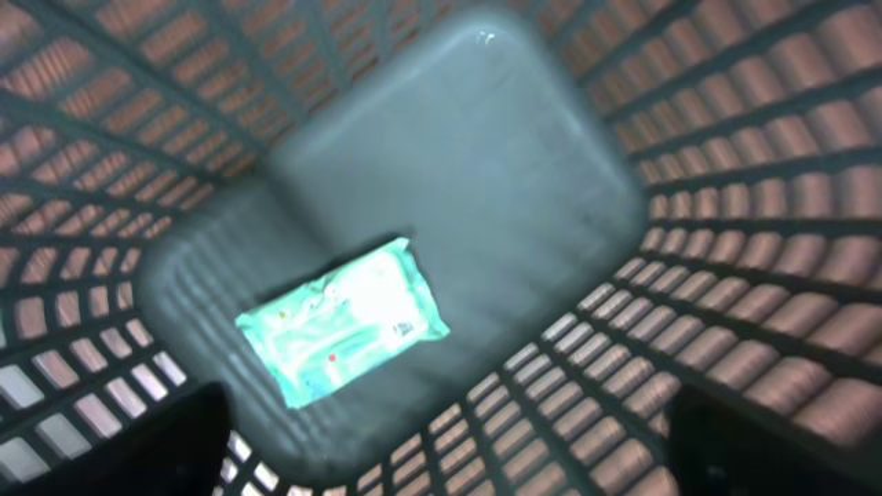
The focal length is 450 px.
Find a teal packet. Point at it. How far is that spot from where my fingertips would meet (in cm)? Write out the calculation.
Where the fingertips would meet: pixel (438, 407), depth ≈ 9.5 cm
Teal packet: pixel (360, 314), depth ≈ 32.2 cm
Forward = object depth - fingertip depth = 32.2 - 9.5 = 22.7 cm
Right of the fingertips ≈ -5.8 cm
Down from the fingertips ≈ 1.3 cm
Total distance = √(forward² + right² + down²) = √(22.7² + (-5.8)² + 1.3²) = 23.5 cm
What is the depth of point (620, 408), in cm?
22.7
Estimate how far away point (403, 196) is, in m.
0.341
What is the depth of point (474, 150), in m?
0.345
